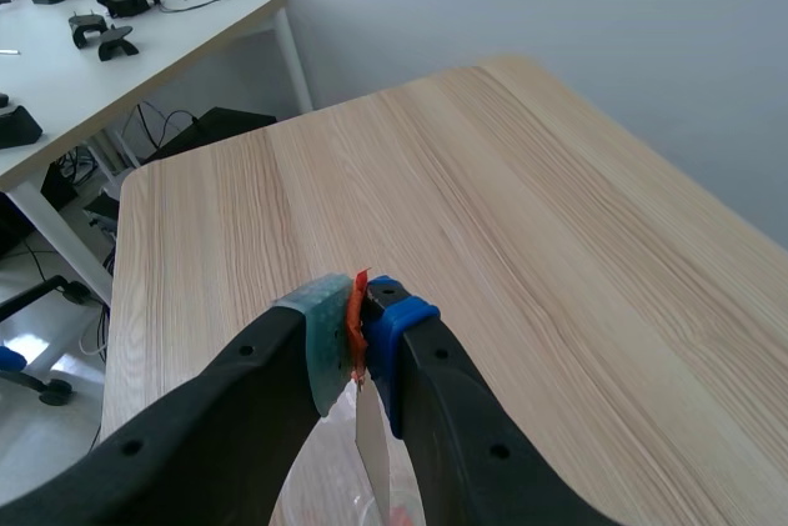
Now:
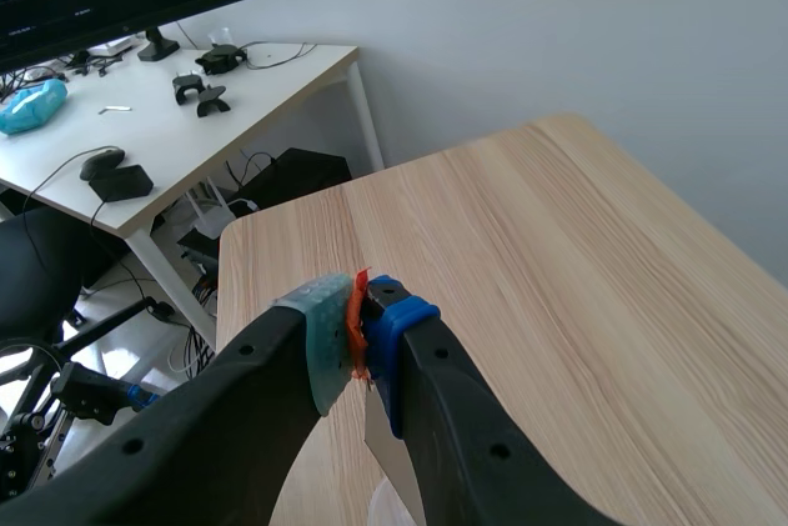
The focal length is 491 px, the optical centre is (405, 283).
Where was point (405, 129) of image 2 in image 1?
[339, 86]
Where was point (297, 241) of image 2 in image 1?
[213, 188]
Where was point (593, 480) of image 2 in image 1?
[553, 429]
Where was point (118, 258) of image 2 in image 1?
[22, 235]
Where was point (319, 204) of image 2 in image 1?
[238, 148]
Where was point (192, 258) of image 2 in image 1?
[103, 225]
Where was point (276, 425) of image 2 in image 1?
on the gripper
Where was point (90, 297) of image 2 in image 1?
out of view
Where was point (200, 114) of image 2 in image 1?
[103, 57]
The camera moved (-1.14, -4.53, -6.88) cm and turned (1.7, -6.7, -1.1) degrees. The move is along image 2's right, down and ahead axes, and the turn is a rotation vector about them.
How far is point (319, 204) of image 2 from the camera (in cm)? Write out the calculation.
Match in image 1: (238, 148)
Lens distortion: small
Without the rotation = (238, 148) rotated by (-1.7, 6.7, 1.1) degrees = (303, 165)
Shift in y = 165 - 204 = -39 px
Pixels from centre = 165 - 283 = -118 px
Depth = (focal length * move down - pixels from centre * move ahead) / shift = (491 * (-4.53) - (-118) * (-6.88)) / (-39) = (-2224.23 - 811.84) / (-39) = -3036.07 / (-39) = 77.8 cm
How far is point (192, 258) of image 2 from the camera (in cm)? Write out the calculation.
Match in image 1: (103, 225)
Lens distortion: small
Without the rotation = (103, 225) rotated by (-1.7, 6.7, 1.1) degrees = (179, 238)
Shift in y = 238 - 258 = -20 px
Pixels from centre = 238 - 283 = -45 px
Depth = (focal length * move down - pixels from centre * move ahead) / shift = (491 * (-4.53) - (-45) * (-6.88)) / (-20) = (-2224.23 - 309.6) / (-20) = -2533.83 / (-20) = 126.7 cm
